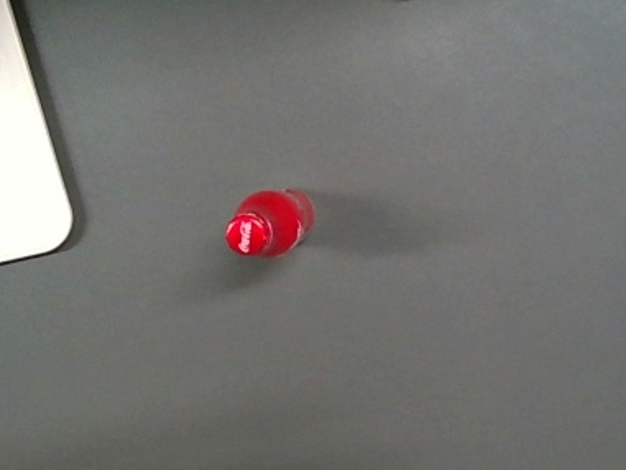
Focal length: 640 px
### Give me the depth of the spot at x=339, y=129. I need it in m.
0.602 metres.

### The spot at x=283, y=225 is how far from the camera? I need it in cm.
49.0 centimetres.

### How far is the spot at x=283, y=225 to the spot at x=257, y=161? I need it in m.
0.138 metres.

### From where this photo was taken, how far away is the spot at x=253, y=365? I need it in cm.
62.7 centimetres.

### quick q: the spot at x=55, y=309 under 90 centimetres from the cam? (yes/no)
Yes.

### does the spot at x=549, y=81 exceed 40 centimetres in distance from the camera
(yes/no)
Yes.

